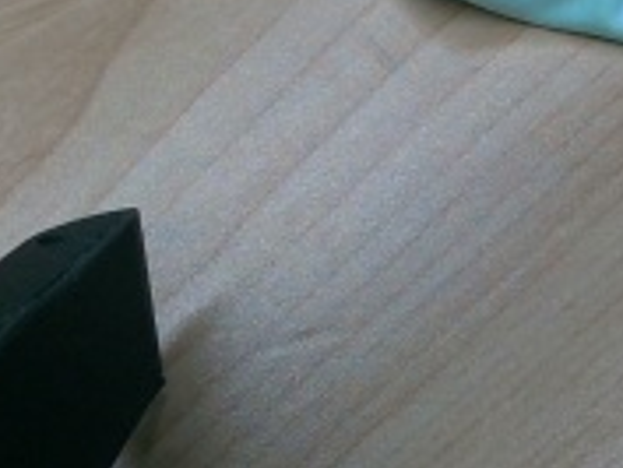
Query: So how far away from us is the point at (x=462, y=128) in this picture, in inches? Leave out the unit.
Result: 4.4
Query: Give me the range from the camera to the point at (x=522, y=29). (in inches) Leave out the unit.
Result: 4.7
Query: Of the two, the point at (x=5, y=276) and the point at (x=311, y=300), which is closest to the camera?
Result: point at (x=5, y=276)
Query: Compute the depth of the point at (x=124, y=388) in camera coordinates. (in inches) Leave out the unit.
Result: 3.4
Query: The point at (x=311, y=293) is how far from the camera, in inches? Leave out the unit.
Result: 4.1
Query: For this image, determine the depth of the point at (x=621, y=86). (in inches) Leave out the unit.
Result: 4.4
